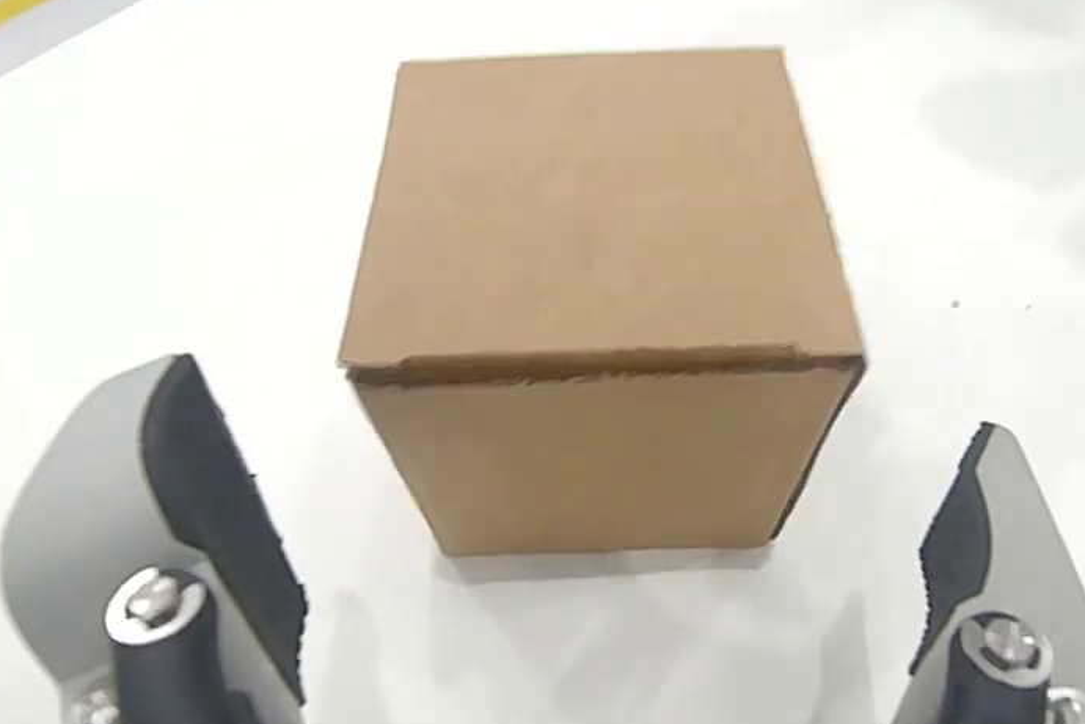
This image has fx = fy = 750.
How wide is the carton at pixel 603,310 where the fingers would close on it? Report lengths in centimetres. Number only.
8.2
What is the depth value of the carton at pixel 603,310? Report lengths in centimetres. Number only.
12.2
